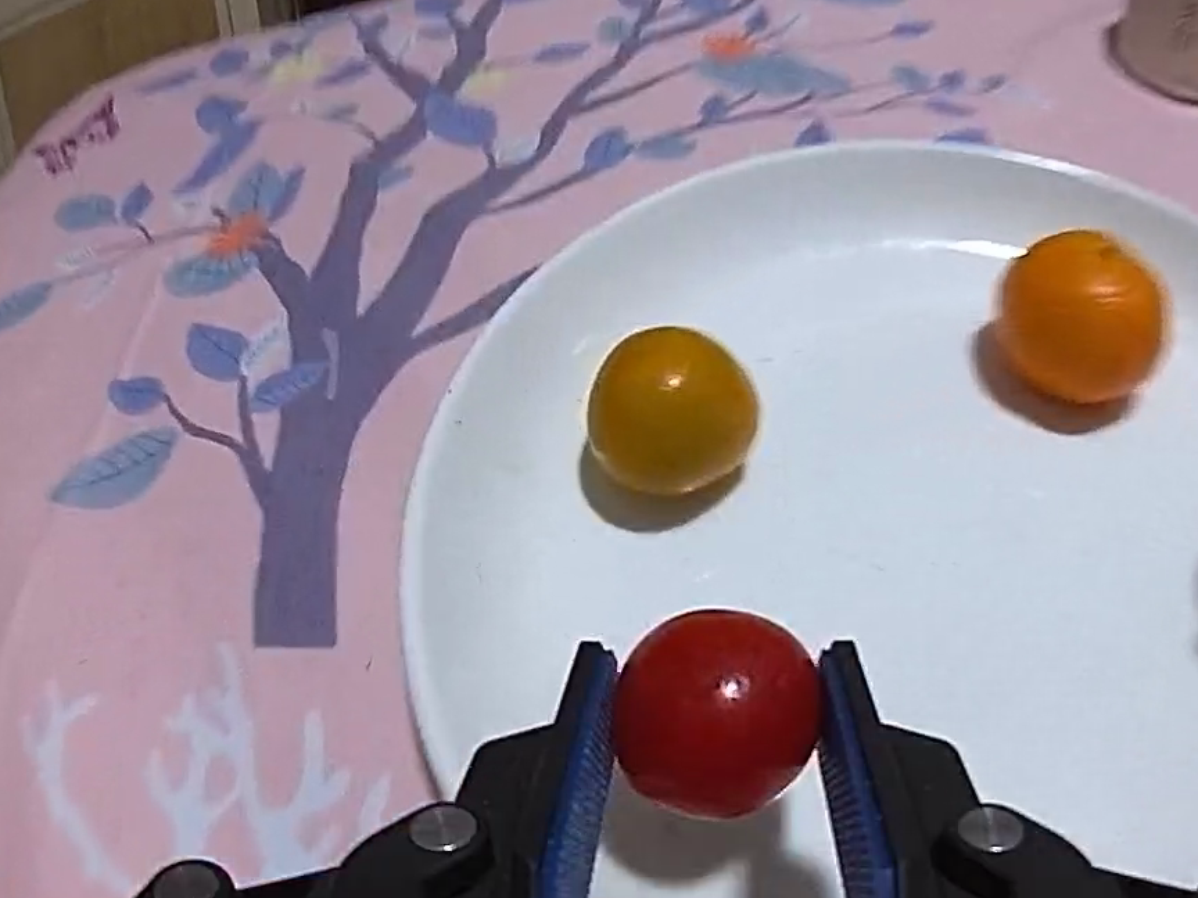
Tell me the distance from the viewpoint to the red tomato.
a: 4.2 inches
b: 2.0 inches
a
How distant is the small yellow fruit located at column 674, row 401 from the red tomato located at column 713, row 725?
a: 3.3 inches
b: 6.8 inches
a
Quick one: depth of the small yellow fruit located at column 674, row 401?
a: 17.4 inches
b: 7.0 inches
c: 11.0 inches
b
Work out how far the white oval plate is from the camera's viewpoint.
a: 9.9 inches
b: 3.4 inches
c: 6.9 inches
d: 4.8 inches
c
